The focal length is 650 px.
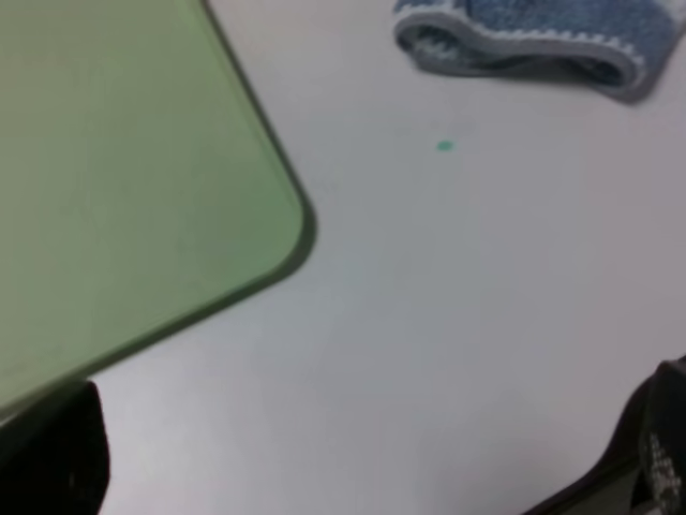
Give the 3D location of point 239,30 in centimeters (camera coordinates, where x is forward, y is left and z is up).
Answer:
(41.5, 6.6, 14.3)

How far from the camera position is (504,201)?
1.170 feet

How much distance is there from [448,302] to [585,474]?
0.103m

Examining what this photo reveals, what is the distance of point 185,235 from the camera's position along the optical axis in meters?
0.364

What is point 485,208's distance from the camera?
0.356 meters

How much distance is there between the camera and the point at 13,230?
37.5 centimetres

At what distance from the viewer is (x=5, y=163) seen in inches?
15.36

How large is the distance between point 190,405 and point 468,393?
141 millimetres

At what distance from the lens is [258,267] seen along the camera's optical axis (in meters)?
0.353

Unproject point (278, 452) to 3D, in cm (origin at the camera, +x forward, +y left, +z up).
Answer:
(32.2, 3.2, -9.6)

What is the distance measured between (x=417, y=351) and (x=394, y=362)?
13 millimetres

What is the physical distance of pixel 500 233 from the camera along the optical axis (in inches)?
13.79

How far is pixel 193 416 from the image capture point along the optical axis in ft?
1.088

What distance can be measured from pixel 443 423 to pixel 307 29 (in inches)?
9.95

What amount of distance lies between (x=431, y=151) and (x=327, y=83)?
8.0cm

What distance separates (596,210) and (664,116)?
0.231 feet

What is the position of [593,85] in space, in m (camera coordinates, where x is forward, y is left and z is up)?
(0.372, -0.141, 0.097)

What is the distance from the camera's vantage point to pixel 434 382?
1.072 ft
